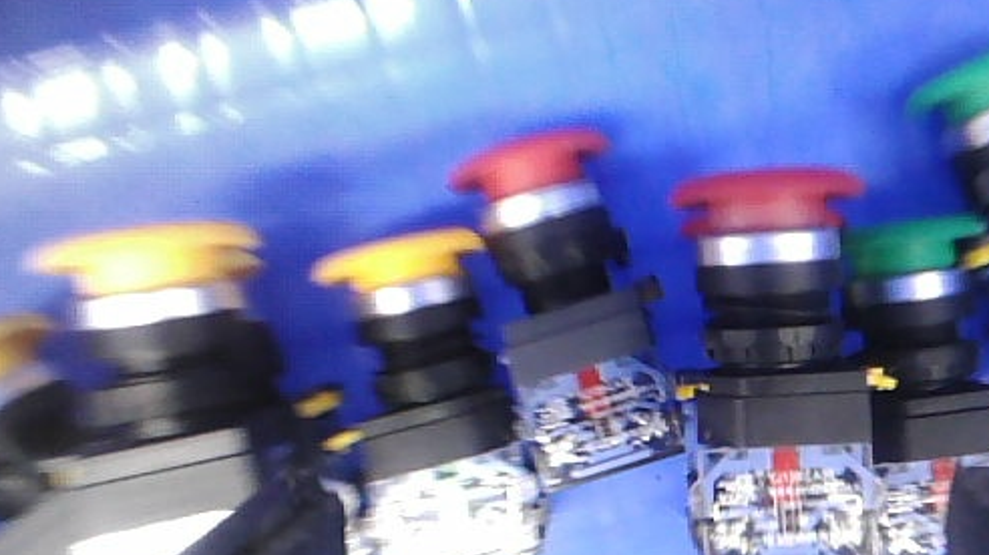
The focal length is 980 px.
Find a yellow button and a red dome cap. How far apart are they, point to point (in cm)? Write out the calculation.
Yellow button: pixel (403, 260), depth ≈ 21.2 cm
Red dome cap: pixel (541, 159), depth ≈ 21.5 cm
Offset in the image plane ≈ 3.7 cm
Depth offset = 21.5 − 21.2 = 0.3 cm
Total distance = √(offset in the image plane² + depth offset²) = √(3.7² + 0.3²) = 3.7 cm
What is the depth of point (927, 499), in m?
0.21
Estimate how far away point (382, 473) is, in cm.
21.3
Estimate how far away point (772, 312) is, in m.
0.19
